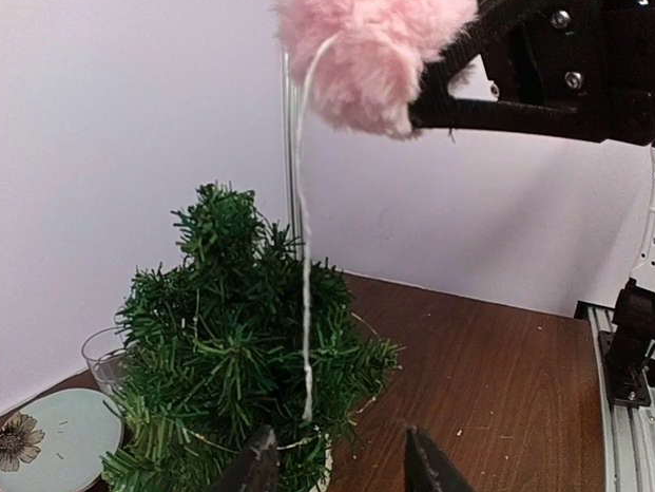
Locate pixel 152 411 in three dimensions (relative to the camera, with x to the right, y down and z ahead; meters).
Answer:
(-0.084, 0.077, 0.142)

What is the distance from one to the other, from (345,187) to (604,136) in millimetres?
761

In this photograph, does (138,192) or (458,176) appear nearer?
(138,192)

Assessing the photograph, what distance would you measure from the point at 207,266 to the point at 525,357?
500 millimetres

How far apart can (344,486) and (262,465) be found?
28.6cm

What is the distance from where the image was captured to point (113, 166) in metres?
0.51

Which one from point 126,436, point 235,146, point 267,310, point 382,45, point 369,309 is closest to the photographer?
point 382,45

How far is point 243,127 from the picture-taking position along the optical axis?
749 mm

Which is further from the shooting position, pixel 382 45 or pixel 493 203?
pixel 493 203

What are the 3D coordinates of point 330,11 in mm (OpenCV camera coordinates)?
(0, -55, 72)

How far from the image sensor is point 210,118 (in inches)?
26.37

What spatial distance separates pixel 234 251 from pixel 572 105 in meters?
0.16

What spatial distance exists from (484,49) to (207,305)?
0.17 meters

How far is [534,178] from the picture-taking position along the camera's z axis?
595 mm

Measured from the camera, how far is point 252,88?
752 mm

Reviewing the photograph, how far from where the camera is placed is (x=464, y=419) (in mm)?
368

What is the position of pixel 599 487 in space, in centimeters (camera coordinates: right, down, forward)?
(28.0, 24.6, 23.0)

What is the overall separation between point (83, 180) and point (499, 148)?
0.74 metres

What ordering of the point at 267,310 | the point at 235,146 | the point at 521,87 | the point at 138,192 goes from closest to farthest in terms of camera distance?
the point at 521,87, the point at 267,310, the point at 138,192, the point at 235,146

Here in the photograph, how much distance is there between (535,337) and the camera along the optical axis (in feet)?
1.71

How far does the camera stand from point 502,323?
1.879 ft

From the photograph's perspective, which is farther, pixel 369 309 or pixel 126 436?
pixel 369 309

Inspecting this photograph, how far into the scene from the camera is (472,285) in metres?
0.72
